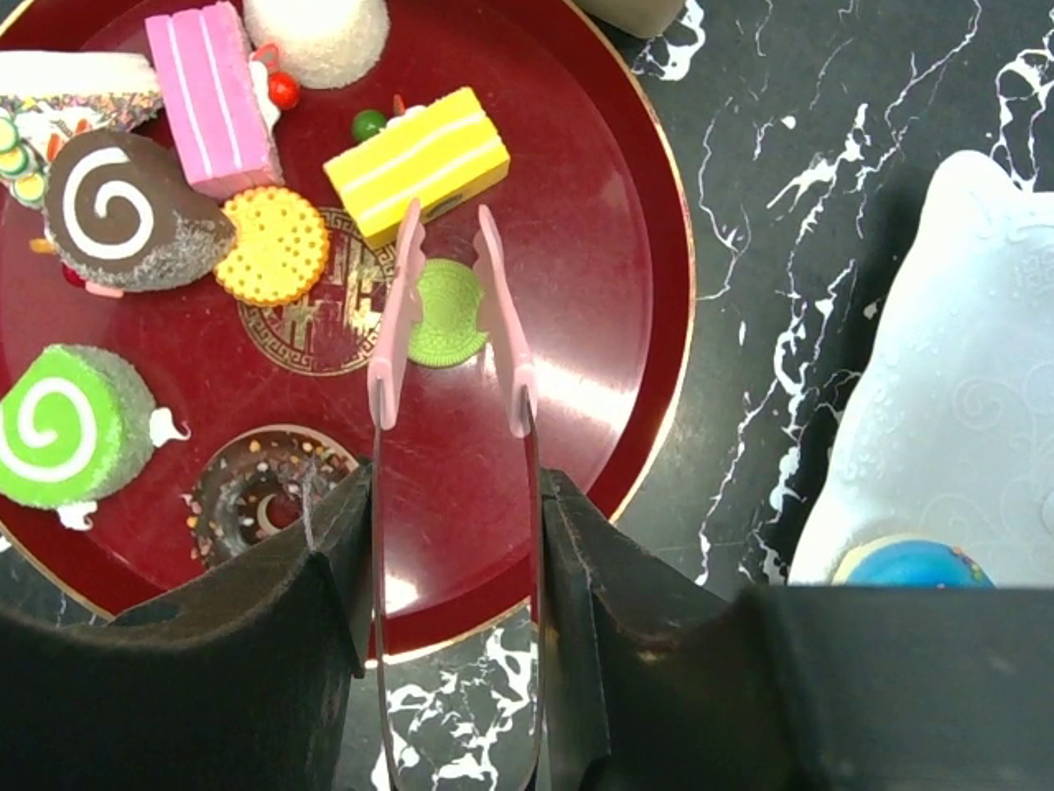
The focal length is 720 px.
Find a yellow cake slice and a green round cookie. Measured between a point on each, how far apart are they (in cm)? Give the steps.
Yellow cake slice: pixel (417, 163), depth ~ 27.1 cm
Green round cookie: pixel (447, 313), depth ~ 29.2 cm
Difference across the image ~ 5.5 cm
Depth difference = 29.2 - 27.1 = 2.1 cm
Distance = sqrt(difference across the image**2 + depth difference**2) = sqrt(5.5**2 + 2.1**2) = 5.9 cm
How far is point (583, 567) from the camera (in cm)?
9.1
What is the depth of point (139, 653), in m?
0.05
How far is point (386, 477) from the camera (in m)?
0.30
